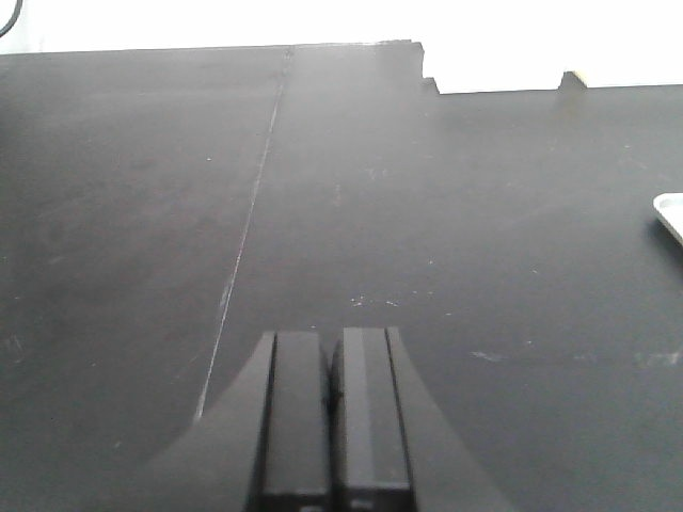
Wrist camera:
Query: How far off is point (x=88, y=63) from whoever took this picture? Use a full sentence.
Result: Point (x=88, y=63) appears at a camera distance of 72.6 cm.
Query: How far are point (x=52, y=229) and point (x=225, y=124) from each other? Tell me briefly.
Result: Straight-line distance, point (x=52, y=229) to point (x=225, y=124): 20.9 cm.
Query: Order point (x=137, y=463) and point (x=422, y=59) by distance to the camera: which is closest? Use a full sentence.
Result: Weighing point (x=137, y=463) against point (x=422, y=59) for camera distance, the nearer is point (x=137, y=463).
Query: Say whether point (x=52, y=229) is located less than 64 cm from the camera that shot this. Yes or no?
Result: Yes
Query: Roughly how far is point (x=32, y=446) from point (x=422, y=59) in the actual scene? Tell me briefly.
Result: Straight-line distance, point (x=32, y=446) to point (x=422, y=59): 59.8 cm.
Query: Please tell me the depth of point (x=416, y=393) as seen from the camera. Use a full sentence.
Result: The camera is separated from point (x=416, y=393) by 9.2 cm.
